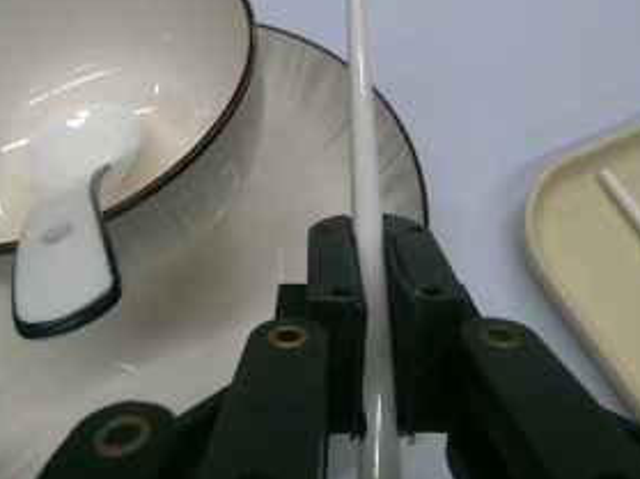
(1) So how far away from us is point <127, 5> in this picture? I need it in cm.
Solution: Close to 16.5cm.
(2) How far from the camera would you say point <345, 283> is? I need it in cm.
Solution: Approximately 8.2cm.
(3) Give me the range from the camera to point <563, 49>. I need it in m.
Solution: It's 0.223m away.
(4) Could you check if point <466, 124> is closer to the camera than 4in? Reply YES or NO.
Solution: NO.
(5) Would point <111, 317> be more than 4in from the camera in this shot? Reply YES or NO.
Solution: YES.
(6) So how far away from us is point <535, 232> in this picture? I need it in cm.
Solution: 17.3cm, roughly.
